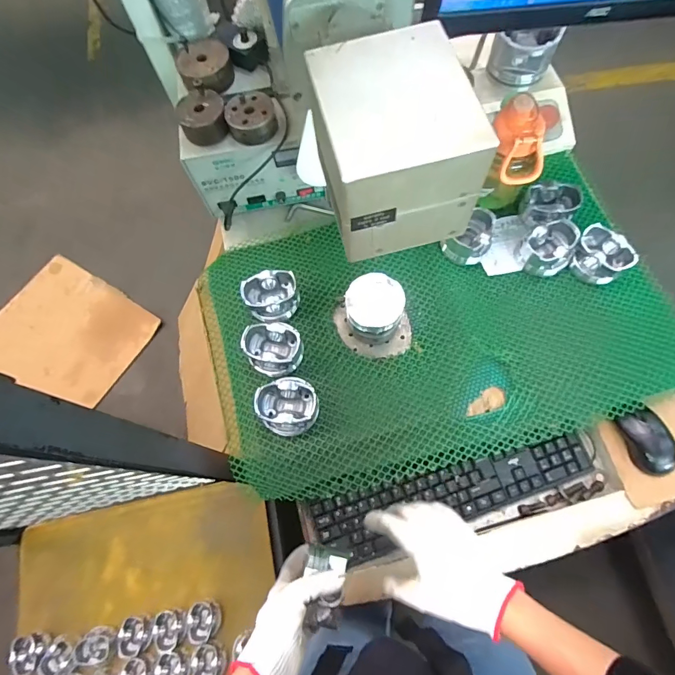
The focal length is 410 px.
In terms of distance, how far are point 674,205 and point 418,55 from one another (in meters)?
2.07

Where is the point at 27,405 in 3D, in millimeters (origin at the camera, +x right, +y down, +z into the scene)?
(-220, 48, 289)

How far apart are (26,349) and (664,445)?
68.98 inches

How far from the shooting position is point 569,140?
702 mm

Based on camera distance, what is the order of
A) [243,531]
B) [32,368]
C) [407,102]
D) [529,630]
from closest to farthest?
[407,102]
[529,630]
[243,531]
[32,368]

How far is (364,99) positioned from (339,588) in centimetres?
45.0

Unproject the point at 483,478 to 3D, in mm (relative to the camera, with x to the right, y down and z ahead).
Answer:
(222, 213, 616)

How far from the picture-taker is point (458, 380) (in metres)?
0.58

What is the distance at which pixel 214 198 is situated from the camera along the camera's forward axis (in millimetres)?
686

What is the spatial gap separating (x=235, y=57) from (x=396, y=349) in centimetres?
51.6

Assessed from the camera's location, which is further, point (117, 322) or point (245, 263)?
point (117, 322)

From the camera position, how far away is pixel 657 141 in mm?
1754

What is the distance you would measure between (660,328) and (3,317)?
194.1 cm

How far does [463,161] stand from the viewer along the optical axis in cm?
24.5

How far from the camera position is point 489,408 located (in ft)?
1.89

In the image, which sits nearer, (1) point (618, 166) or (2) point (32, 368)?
(2) point (32, 368)

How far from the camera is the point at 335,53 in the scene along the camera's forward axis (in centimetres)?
27.2

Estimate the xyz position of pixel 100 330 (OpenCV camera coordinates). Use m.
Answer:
(-0.873, -0.026, 1.495)

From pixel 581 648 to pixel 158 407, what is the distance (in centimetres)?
153.4

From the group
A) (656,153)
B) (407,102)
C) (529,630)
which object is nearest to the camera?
(407,102)

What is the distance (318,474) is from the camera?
1.838 ft

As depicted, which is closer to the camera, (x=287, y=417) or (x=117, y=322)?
(x=287, y=417)

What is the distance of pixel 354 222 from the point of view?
0.902 ft
